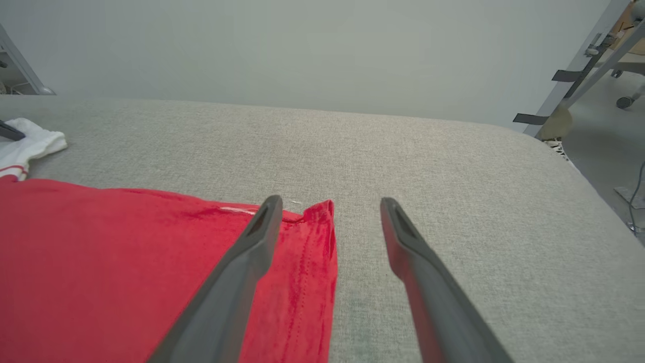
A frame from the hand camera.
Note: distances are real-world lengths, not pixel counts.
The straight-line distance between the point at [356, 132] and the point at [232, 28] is 33 centimeters.
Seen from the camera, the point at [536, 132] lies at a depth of 52 centimeters.
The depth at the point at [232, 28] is 44 centimeters.
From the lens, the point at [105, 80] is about 57 centimeters away.
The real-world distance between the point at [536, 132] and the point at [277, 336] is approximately 64 centimeters.
